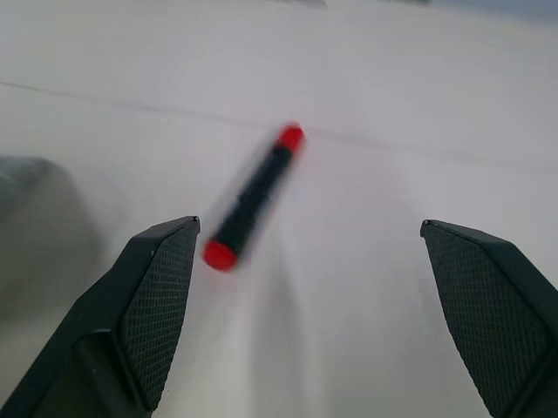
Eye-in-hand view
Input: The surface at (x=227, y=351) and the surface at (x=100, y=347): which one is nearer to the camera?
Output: surface at (x=100, y=347)
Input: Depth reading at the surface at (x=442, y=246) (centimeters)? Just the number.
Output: 9.0
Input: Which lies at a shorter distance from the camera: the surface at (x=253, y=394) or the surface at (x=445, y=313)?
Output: surface at (x=445, y=313)
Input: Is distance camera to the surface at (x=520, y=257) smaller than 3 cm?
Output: Nope.
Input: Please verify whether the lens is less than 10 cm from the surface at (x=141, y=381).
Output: Yep.
